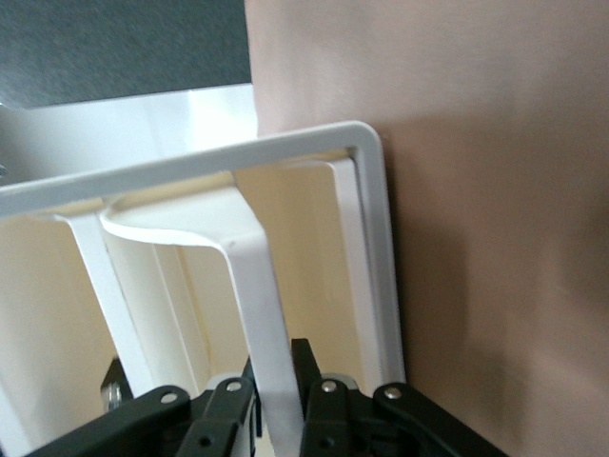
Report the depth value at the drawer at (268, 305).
11.8 cm
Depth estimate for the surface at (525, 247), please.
12.7 cm
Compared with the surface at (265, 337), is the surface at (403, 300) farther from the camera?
yep
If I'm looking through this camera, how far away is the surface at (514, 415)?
15.0 cm
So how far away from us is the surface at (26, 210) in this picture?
16.4 cm
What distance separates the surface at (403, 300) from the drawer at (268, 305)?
13.2 cm
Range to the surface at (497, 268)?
14.3 cm
